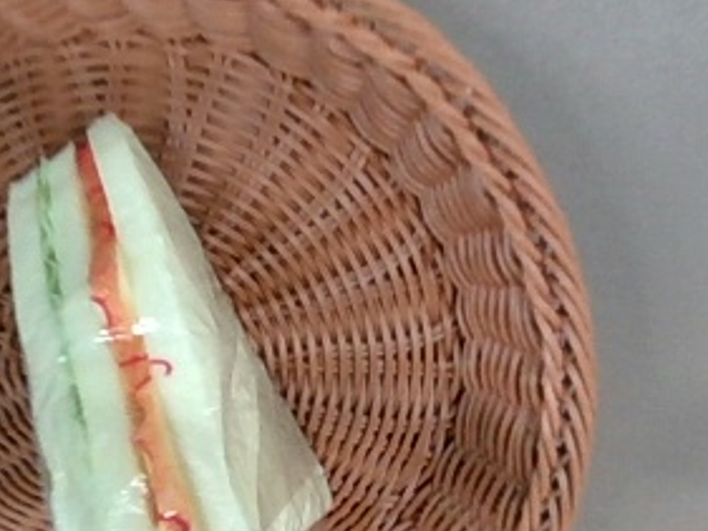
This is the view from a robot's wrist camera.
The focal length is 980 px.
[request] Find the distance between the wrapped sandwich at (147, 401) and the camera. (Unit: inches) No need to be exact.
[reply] 11
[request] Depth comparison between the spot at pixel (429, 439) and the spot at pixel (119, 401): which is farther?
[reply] spot at pixel (429, 439)
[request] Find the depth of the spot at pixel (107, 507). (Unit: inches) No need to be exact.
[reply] 10
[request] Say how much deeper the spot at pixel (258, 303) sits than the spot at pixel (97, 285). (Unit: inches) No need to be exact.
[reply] 2
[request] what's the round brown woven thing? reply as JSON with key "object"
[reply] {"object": "wicker basket"}
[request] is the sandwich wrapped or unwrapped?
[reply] wrapped in clear plastic
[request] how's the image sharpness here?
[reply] The image is a bit soft and low-res, but the main objects are still easy to make out.
